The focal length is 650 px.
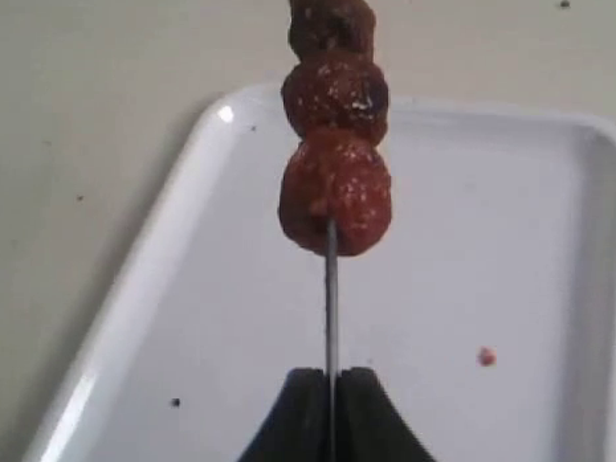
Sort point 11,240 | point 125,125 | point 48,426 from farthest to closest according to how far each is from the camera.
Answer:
point 125,125 → point 11,240 → point 48,426

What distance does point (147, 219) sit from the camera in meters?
0.284

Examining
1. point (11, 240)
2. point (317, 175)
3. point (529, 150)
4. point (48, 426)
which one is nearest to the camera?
point (317, 175)

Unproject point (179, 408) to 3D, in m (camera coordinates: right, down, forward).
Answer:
(-0.047, 0.065, 0.241)

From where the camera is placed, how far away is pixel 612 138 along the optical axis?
26.3 centimetres

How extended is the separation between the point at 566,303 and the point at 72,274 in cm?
20.3

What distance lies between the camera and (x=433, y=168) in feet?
0.915

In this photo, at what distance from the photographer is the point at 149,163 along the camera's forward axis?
31.5cm

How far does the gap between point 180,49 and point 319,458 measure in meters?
0.305

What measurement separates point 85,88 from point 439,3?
0.628 feet

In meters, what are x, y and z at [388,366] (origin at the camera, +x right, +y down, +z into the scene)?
(0.029, 0.049, 0.235)

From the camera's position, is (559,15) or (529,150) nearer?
(529,150)

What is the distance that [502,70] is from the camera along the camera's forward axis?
30.4 centimetres

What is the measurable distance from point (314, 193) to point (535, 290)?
15.5 centimetres

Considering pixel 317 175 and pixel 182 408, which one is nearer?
pixel 317 175

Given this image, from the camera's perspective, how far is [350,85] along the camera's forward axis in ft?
0.384

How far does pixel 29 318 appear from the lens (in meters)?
0.279

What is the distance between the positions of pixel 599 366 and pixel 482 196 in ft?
0.267

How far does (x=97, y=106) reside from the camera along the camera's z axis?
34.4 cm

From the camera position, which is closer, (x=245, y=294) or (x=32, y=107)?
(x=245, y=294)

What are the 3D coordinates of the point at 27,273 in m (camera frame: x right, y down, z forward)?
(-0.123, 0.019, 0.293)

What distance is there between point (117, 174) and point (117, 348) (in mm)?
95

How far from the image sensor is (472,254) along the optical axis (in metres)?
0.253
